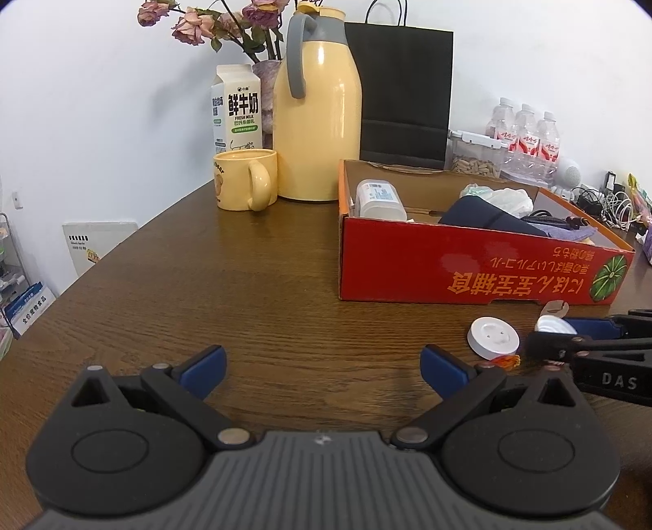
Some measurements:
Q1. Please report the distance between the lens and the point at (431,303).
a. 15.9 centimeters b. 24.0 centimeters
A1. b.

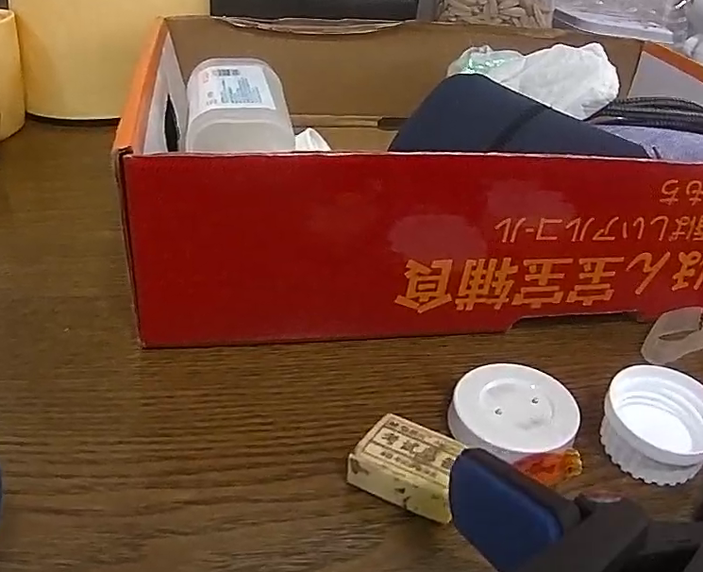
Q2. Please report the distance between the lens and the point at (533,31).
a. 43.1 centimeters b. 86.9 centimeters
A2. a.

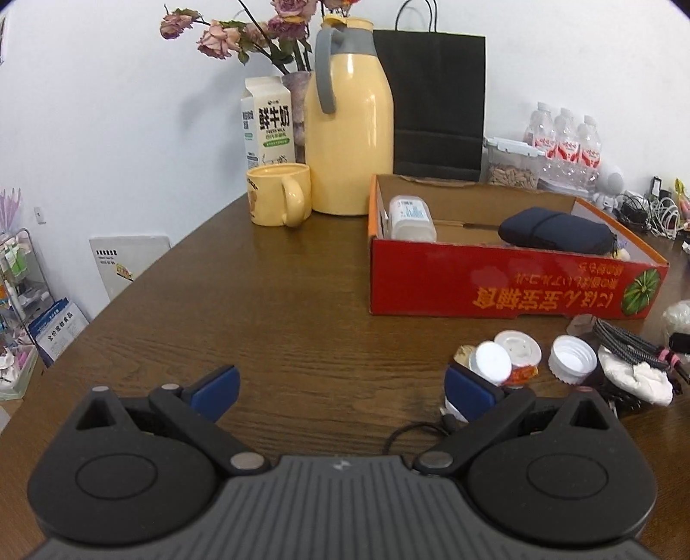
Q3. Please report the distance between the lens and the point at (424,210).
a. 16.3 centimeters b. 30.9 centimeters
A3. b.

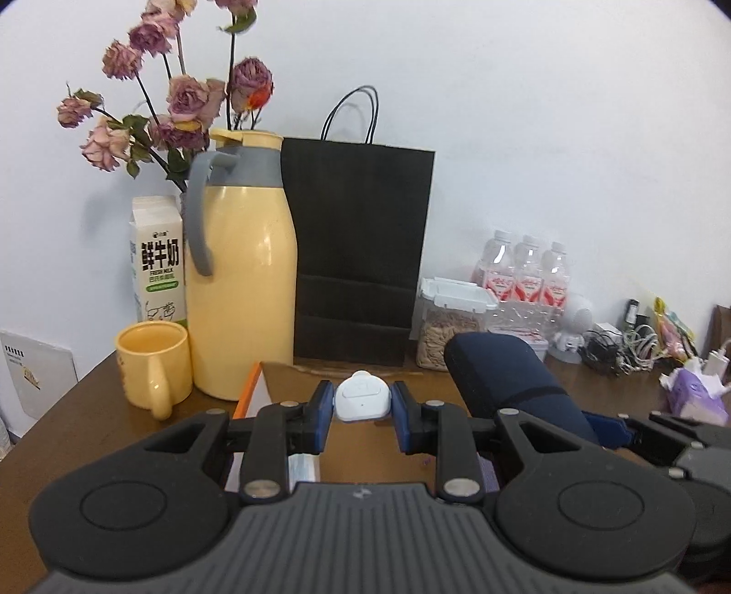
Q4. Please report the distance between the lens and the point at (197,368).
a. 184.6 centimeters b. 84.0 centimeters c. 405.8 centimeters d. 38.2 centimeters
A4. d.

